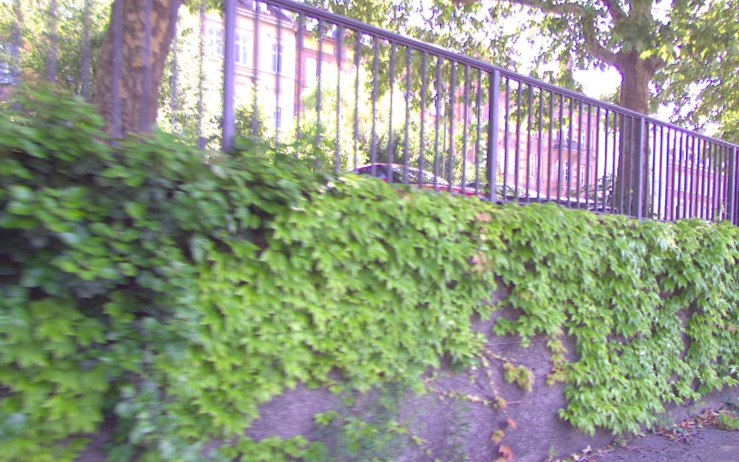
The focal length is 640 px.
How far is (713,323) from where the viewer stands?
602 cm

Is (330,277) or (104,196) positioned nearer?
(104,196)

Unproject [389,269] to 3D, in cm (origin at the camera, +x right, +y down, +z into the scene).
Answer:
(11, 21, 354)

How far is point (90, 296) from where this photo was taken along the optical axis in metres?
2.62

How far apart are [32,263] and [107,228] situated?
290 mm

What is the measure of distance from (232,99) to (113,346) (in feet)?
4.37

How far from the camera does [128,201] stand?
2.49 m

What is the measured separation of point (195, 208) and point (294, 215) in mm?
611

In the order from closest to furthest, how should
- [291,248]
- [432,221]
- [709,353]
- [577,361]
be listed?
1. [291,248]
2. [432,221]
3. [577,361]
4. [709,353]

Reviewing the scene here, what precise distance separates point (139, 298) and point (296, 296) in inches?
31.8

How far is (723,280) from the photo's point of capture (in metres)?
6.33

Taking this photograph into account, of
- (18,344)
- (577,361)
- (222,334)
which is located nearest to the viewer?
(18,344)

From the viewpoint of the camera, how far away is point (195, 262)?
2891 millimetres

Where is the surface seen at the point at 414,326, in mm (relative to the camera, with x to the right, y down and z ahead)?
(258, 533, 3658)

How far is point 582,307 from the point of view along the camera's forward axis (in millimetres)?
4741

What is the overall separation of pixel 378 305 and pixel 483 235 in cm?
89

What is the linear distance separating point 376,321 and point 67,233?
170cm

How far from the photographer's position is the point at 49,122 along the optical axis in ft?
8.37

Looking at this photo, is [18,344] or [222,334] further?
[222,334]

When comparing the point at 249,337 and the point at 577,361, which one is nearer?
the point at 249,337

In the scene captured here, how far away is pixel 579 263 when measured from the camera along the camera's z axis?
15.1 ft

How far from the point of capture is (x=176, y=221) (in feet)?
8.17

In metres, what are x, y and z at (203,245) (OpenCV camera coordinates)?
(-0.74, 0.06, 2.86)
